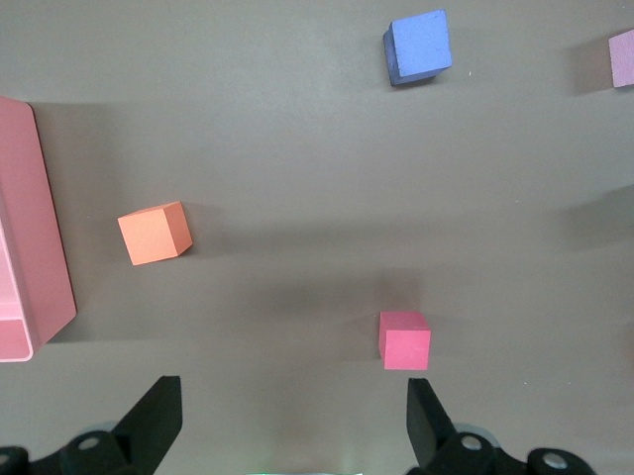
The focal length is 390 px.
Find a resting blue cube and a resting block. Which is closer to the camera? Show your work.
Resting blue cube: at (417, 40), depth ≈ 41.6 cm
Resting block: at (403, 331), depth ≈ 50.3 cm
Comparison: 41.6 < 50.3
Closer: resting blue cube
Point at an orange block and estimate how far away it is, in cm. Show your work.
Location: (155, 232)
Endpoints: (126, 242), (186, 225)
Size in pixels = √((186 - 126)² + (242 - 225)²) = 62 px
Real size ≈ 7.6 cm
Depth = focal length × real size / size in pixels = 390 × 7.6 / 62 = 47.8 cm
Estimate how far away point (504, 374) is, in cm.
58.5
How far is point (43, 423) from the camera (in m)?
0.611
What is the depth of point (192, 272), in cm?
54.6
